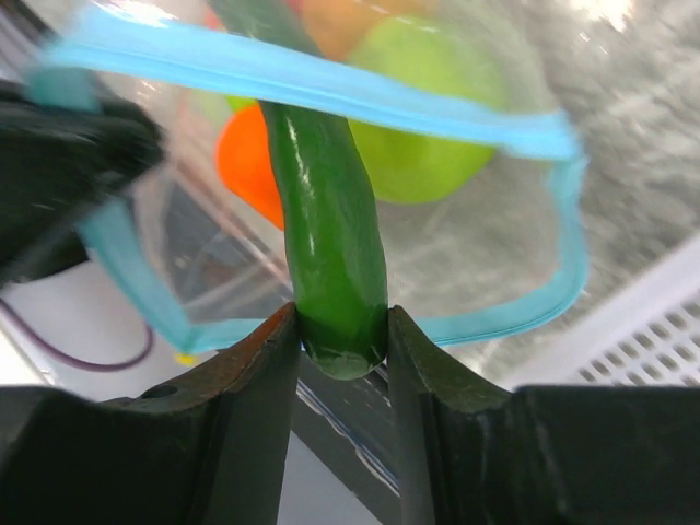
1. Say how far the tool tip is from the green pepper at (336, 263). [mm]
30 mm
